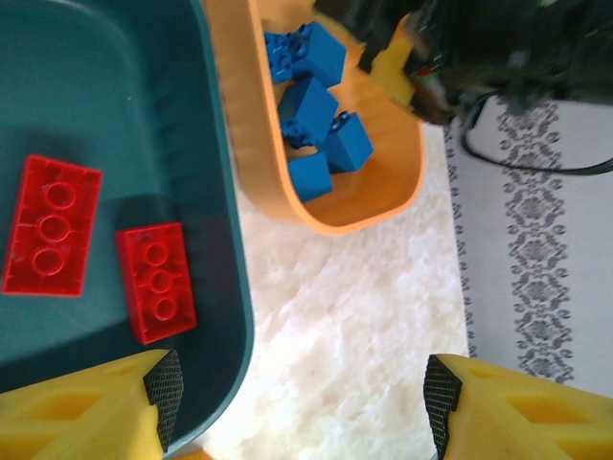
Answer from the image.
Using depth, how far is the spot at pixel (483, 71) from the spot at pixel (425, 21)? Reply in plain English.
Roughly 0.039m.
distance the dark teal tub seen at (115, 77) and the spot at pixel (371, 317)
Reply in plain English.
Straight line: 0.303m.
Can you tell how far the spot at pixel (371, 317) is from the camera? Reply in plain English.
That's 0.384m.
